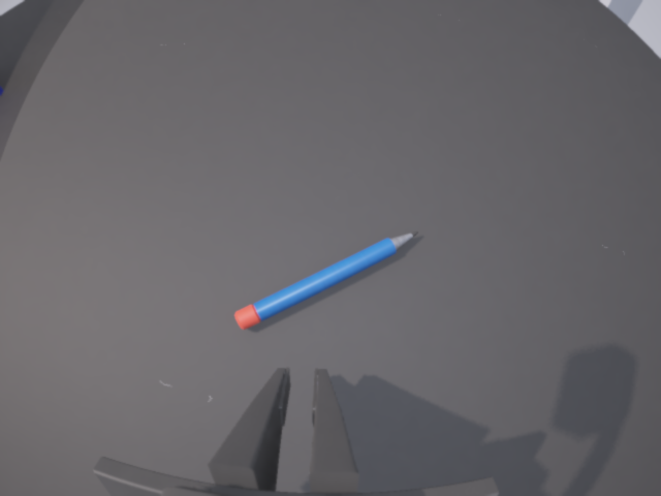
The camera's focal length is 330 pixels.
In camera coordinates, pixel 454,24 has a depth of 0.27 metres.
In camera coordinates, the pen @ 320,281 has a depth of 0.14 metres.
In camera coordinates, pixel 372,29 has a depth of 0.25 metres.
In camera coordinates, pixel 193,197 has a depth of 0.17 metres.
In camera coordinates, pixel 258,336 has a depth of 0.14 metres.
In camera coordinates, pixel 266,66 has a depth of 0.21 metres.
